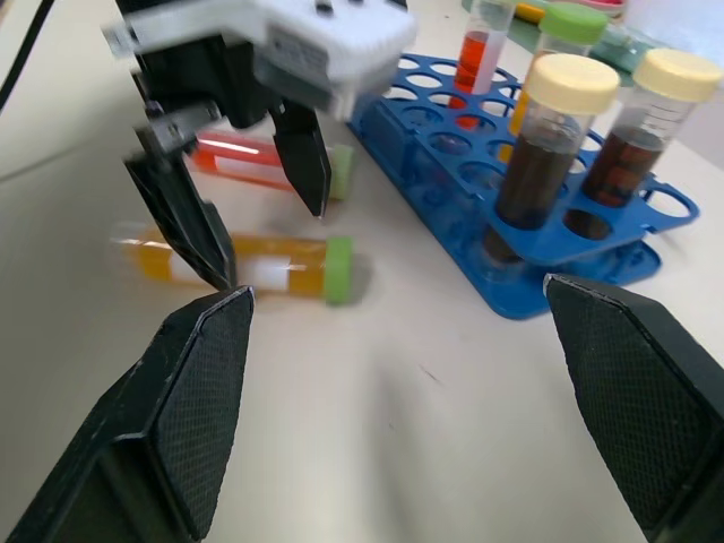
<question>Less than 64 centimetres between the lens and the red tube at (256, 158)? Answer yes or no.</question>
<answer>Yes</answer>
<question>Looking at this photo, what's the depth of pixel (621, 410)? Roughly is fine.</question>
<answer>7 centimetres</answer>
<question>What depth does the camera see pixel (411, 451) at? Roughly is fine.</question>
<answer>18 centimetres</answer>
<question>From where the camera stands, is pixel (476, 264) or pixel (539, 143) closer?</question>
<answer>Pixel (539, 143)</answer>
<question>Estimate how far from the lens pixel (406, 365) is. Roughly is fine.</question>
<answer>20 centimetres</answer>
<question>Camera-to-pixel (170, 286) range? Roughly is fine.</question>
<answer>22 centimetres</answer>
<question>Depth reading at pixel (517, 335)? Roughly is fine.</question>
<answer>23 centimetres</answer>
